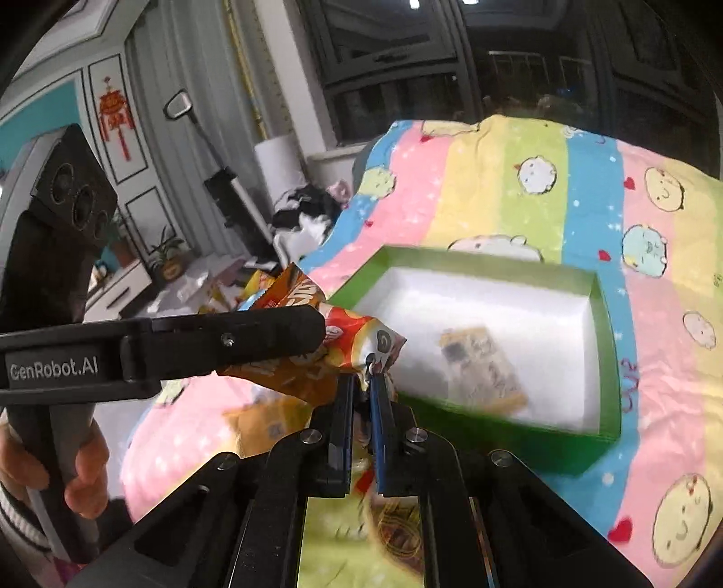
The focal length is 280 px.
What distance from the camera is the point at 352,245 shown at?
19.92 inches

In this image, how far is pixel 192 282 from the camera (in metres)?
0.847

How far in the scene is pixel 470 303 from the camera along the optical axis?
0.331 m

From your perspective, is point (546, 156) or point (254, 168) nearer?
point (546, 156)

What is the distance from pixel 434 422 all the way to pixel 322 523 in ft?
0.402

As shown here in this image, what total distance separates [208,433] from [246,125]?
4.401 feet

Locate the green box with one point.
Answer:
[606,362]

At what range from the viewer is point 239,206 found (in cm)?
116.6

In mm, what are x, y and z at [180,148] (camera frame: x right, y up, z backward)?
(-1192, 1077, -1348)

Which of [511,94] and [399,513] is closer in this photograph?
[399,513]

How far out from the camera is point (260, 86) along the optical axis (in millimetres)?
897

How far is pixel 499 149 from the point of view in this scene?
409mm

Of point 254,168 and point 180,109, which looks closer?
point 180,109

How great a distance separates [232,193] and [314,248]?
2.533 ft

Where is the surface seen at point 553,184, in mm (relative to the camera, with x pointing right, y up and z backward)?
(341, 219, -364)

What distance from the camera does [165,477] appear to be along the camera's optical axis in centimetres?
20.9

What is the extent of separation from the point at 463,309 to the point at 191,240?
2.312 m

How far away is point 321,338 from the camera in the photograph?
10.4 centimetres
